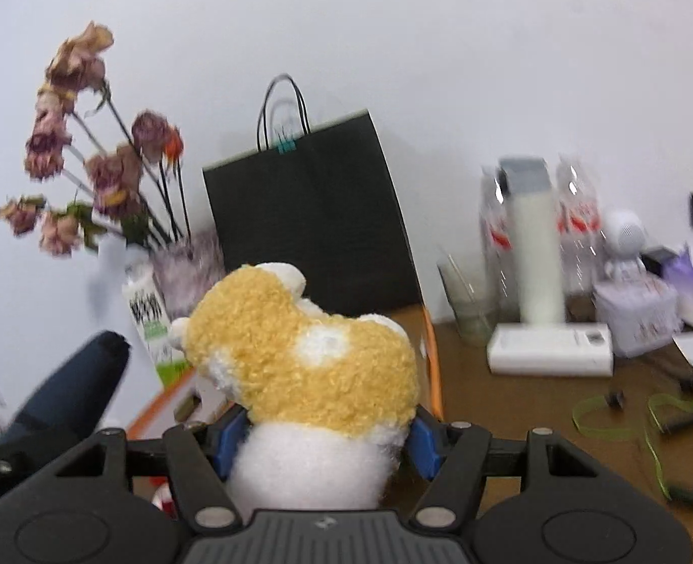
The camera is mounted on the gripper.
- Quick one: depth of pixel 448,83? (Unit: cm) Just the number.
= 50.1
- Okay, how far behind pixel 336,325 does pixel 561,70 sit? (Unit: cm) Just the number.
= 33.0
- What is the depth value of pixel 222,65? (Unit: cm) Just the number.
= 53.7
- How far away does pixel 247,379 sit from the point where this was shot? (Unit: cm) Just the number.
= 11.9
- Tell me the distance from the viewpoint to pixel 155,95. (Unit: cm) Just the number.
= 56.6
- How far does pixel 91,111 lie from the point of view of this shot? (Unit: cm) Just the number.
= 59.2
